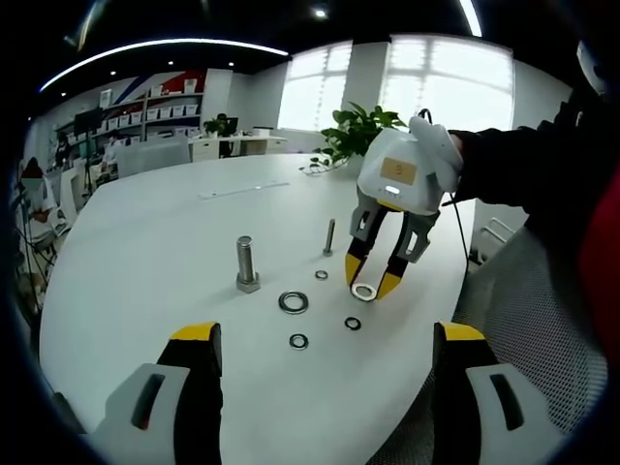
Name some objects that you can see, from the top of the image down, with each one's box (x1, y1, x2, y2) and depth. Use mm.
1. white storage bin: [184, 78, 198, 94], 3237 mm
2. green potted plant: [309, 102, 406, 170], 813 mm
3. white storage bin: [185, 105, 198, 115], 3647 mm
4. white storage bin: [172, 105, 185, 117], 3413 mm
5. green potted plant: [203, 118, 226, 139], 2721 mm
6. white desk: [188, 136, 288, 162], 2359 mm
7. large metal bolt: [236, 235, 260, 294], 235 mm

